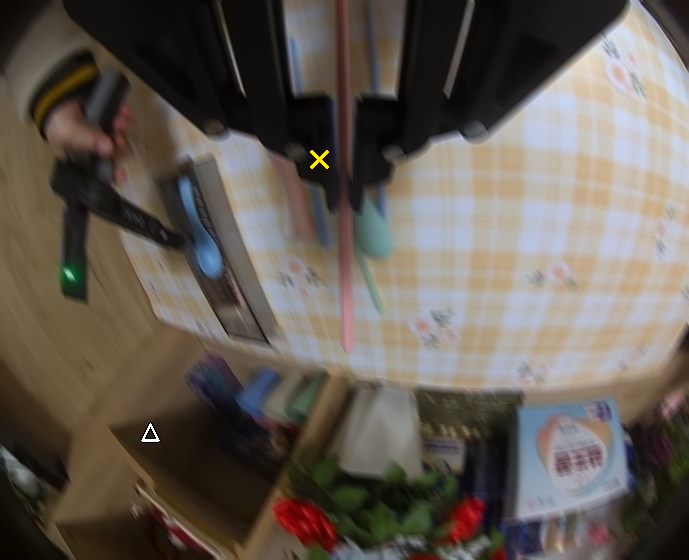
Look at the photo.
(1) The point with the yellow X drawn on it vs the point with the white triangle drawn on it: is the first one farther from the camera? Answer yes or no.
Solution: No
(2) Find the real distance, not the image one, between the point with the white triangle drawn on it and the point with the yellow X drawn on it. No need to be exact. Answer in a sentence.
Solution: The direct distance between the point with the white triangle drawn on it and the point with the yellow X drawn on it works out to 28in.
